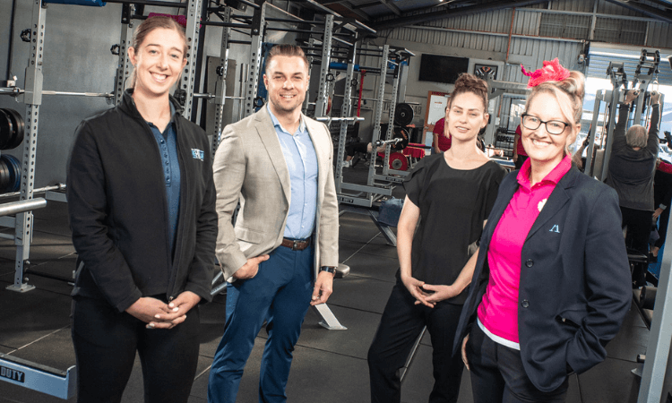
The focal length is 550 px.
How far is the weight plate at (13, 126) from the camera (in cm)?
356.6
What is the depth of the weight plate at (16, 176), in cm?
371.1
